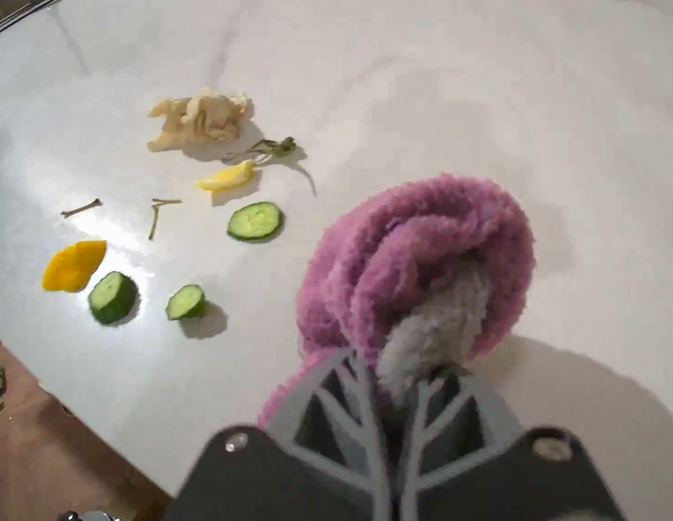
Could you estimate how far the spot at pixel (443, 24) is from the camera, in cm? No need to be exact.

38 cm.

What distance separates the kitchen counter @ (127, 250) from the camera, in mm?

262 mm.

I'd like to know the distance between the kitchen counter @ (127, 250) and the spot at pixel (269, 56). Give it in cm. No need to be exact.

23 cm.

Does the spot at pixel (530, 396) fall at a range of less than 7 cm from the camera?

Nope.

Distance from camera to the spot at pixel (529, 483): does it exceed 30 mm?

Yep.

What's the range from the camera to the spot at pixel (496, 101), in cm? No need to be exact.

29 cm.

